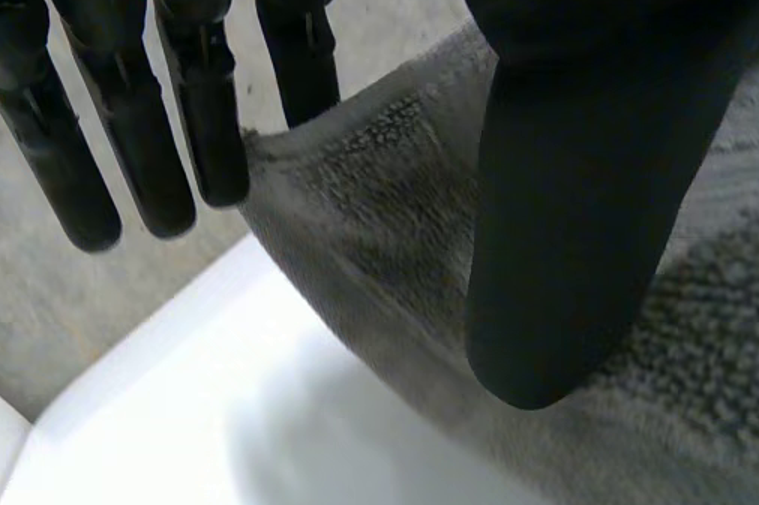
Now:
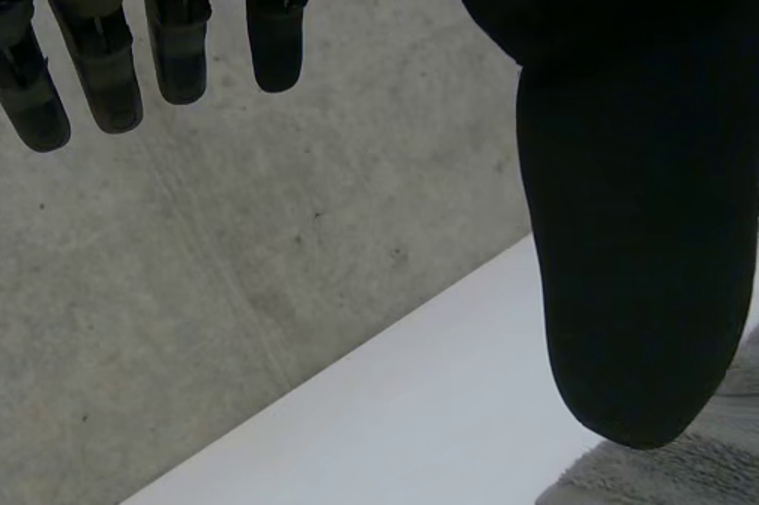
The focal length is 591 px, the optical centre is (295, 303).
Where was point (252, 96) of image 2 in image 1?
out of view
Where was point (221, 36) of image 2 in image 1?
out of view
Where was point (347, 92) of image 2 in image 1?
out of view
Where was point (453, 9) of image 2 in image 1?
out of view
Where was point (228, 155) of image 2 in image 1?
out of view
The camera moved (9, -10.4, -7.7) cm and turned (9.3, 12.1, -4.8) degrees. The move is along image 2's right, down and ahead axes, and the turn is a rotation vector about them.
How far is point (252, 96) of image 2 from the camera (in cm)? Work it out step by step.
Same point in image 1: out of view, so can't triangulate
Depth by eye: about 65.9 cm
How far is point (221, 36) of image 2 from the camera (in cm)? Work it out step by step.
Same point in image 1: out of view, so can't triangulate
Depth by eye: about 63.7 cm
